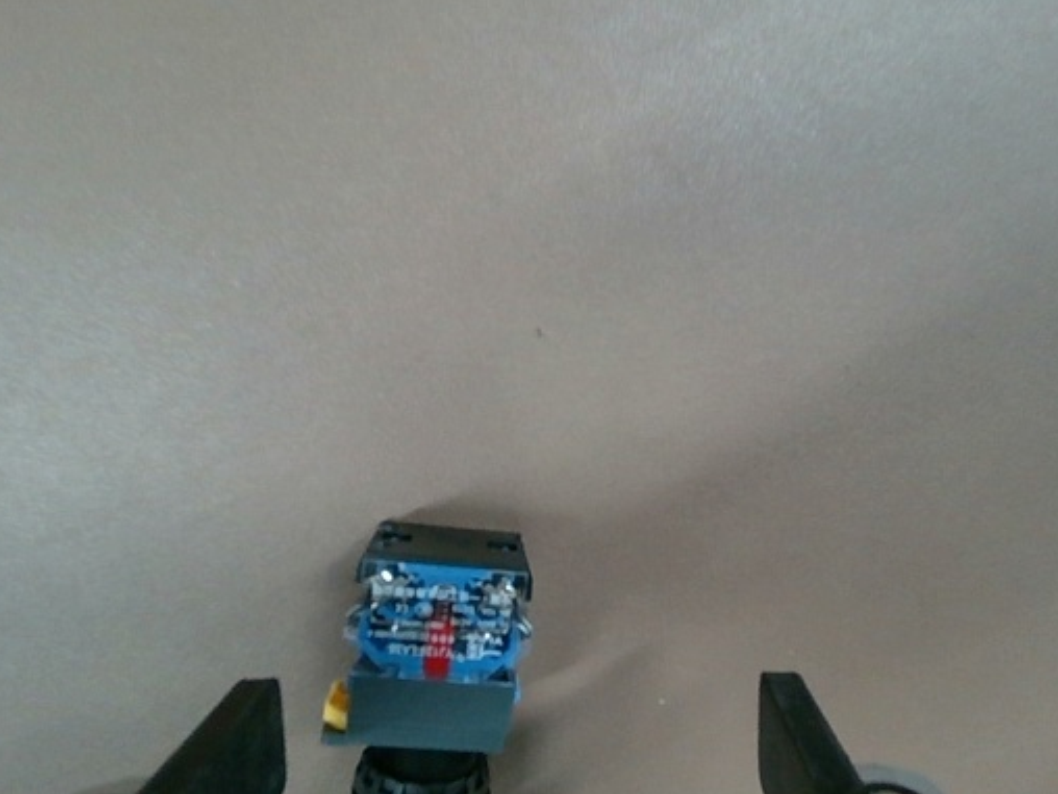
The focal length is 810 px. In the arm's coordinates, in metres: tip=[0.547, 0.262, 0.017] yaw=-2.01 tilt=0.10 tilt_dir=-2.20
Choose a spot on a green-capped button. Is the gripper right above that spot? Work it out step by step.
Green-capped button: pixel (436, 642)
Going straight down, the gripper lands at: (526, 692)
Error right in the image ~ -0.019 m
Error up in the image ~ 0.011 m
Image right, in the arm's axes = (cos(yaw), sin(yaw)) = (cos(-2.01), sin(-2.01)) = (-0.425, -0.905)
Image up, in the arm's axes = (-sin(yaw), cos(yaw)) = (0.905, -0.425)
Move = error right * image right + error up * image up = -0.019 * (-0.425, -0.905) + 0.011 * (0.905, -0.425) = (0.018, 0.013) m
Target = tip + move = (0.547, 0.262) + (0.018, 0.013) = (0.565, 0.275) m
Length of the move = sqrt(0.018**2 + 0.013**2) = 0.022 m
Lined up (within 0.02 m)? 0.022 >= 0.02, so no
